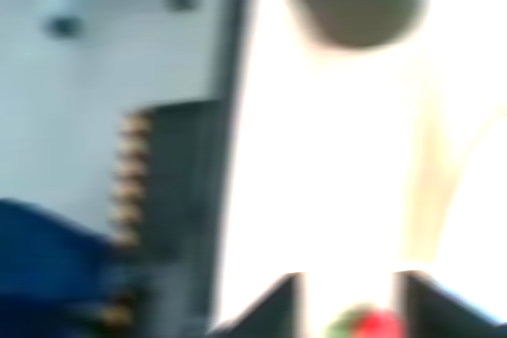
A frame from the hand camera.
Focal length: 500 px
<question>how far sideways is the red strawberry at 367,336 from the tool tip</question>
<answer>0.7 inches to the right</answer>
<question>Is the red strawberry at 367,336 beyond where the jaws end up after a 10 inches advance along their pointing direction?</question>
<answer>no</answer>
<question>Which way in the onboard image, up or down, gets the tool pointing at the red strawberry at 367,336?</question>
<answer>down</answer>
